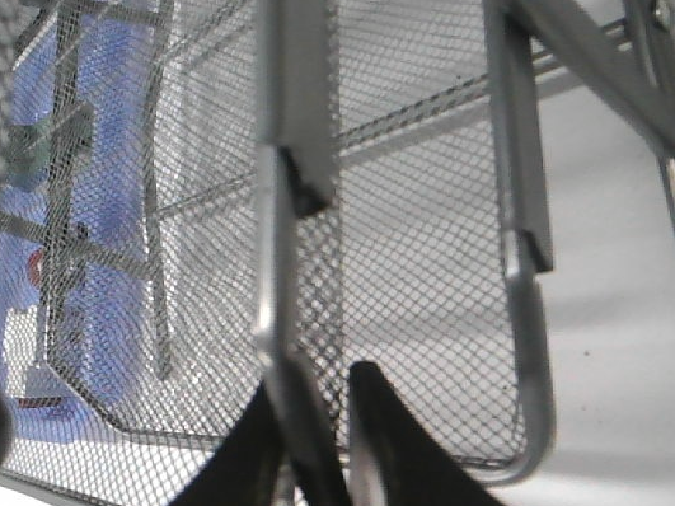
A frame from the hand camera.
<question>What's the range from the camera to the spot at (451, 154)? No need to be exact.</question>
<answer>Maybe 22cm.</answer>
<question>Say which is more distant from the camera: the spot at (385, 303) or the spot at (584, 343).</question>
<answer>the spot at (385, 303)</answer>
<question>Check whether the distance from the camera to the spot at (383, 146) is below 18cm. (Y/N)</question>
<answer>N.</answer>
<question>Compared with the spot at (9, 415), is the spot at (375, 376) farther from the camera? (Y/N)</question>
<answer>Y.</answer>
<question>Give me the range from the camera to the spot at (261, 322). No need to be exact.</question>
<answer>Maybe 8cm.</answer>
